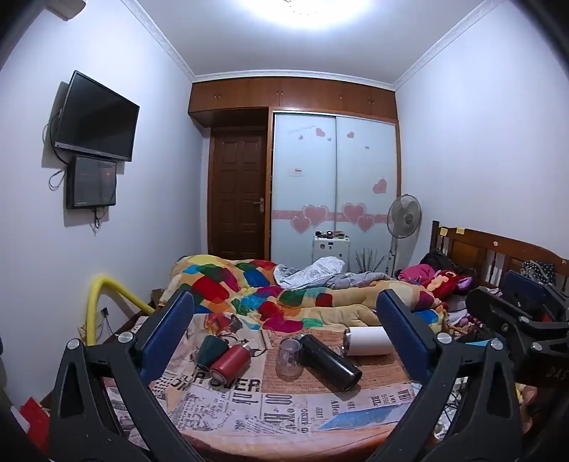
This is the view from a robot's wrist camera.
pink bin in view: No.
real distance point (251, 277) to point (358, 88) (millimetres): 2488
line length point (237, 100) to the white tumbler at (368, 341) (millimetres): 2626
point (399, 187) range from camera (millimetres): 2355
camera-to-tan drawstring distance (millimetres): Not visible.
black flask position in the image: (329, 361)
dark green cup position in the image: (210, 350)
